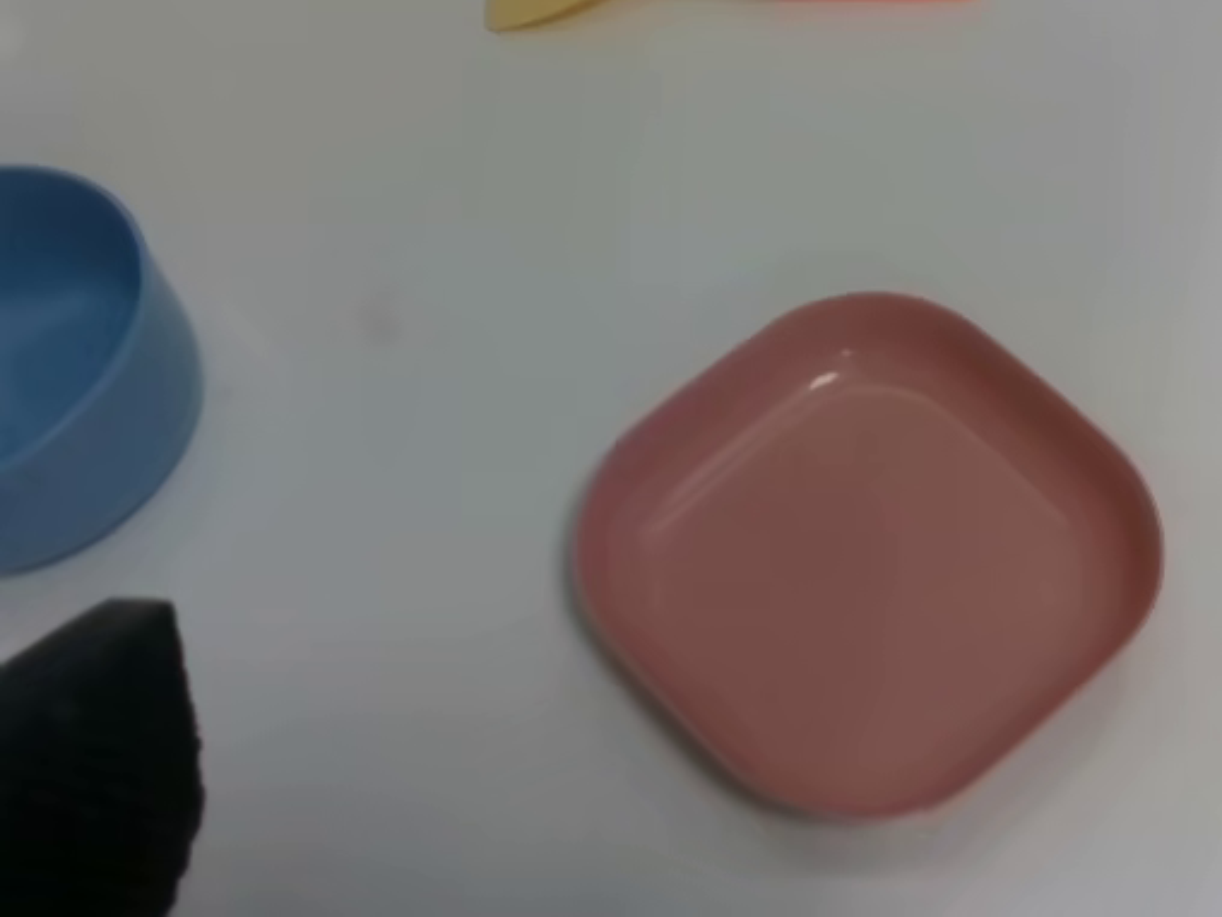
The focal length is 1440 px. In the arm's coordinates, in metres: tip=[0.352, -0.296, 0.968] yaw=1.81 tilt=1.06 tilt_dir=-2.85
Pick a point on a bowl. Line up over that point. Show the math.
Bowl: pixel (99, 441)
Spot straight below the gripper: below the image
Offset right in the image ≈ -0.200 m
Offset up in the image ≈ 0.172 m
Image right, in the arm's axes = (cos(yaw), sin(yaw)) = (cos(1.81), sin(1.81)) = (-0.237, 0.972)
Image up, in the arm's axes = (-sin(yaw), cos(yaw)) = (-0.972, -0.237)
Move = offset right × image right + offset up × image up = -0.200 × (-0.237, 0.972) + 0.172 × (-0.972, -0.237) = (-0.120, -0.235) m
Target = tip + move = (0.352, -0.296) + (-0.120, -0.235) = (0.232, -0.531) m
Distance to move = √((-0.120)² + (-0.235)²) = 0.264 m
Lined up before moving (within 0.02 m)? 0.264 ≥ 0.02, so no
